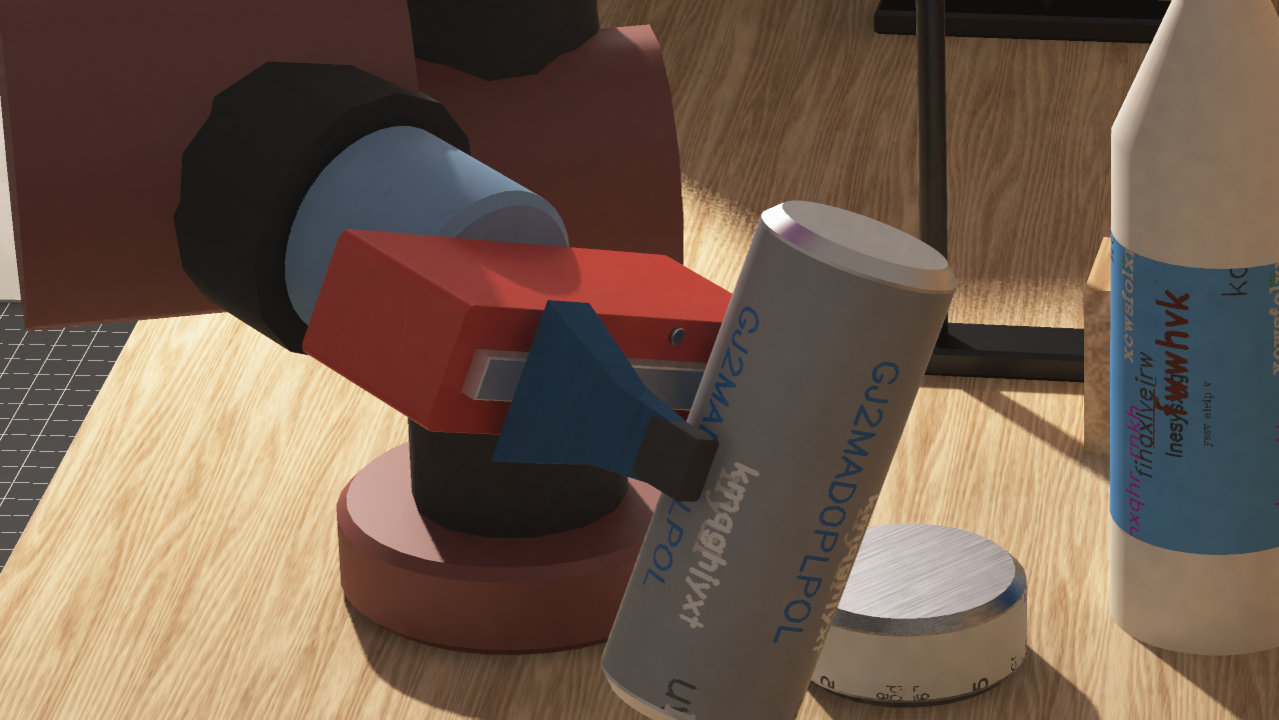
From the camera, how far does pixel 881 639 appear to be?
1.868 m

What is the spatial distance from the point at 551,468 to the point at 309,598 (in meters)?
0.113

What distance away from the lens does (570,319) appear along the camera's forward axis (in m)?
1.371

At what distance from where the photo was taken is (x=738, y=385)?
1.351 metres

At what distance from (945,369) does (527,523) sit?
26.7cm

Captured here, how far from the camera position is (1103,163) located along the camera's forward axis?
2.347 m

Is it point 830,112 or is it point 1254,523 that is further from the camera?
point 830,112

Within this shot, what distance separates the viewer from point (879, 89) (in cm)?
243.9

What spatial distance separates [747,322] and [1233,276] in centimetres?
53.3

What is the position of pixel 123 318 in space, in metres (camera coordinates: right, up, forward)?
(-0.146, 0.012, 1.508)

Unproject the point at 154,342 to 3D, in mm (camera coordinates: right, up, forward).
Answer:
(-200, 7, 2200)

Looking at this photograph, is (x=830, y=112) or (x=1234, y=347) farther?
(x=830, y=112)

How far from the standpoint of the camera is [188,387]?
215.7 cm

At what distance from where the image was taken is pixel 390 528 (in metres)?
1.949

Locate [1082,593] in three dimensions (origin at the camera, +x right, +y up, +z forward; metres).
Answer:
(0.163, -0.086, 1.960)

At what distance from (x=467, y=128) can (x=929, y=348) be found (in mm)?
542

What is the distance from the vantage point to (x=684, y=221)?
7.551ft

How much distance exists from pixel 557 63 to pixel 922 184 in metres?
0.270

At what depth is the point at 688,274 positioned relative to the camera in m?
1.475

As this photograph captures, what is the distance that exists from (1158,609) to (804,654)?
560 mm

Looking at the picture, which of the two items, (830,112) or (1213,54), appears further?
(830,112)
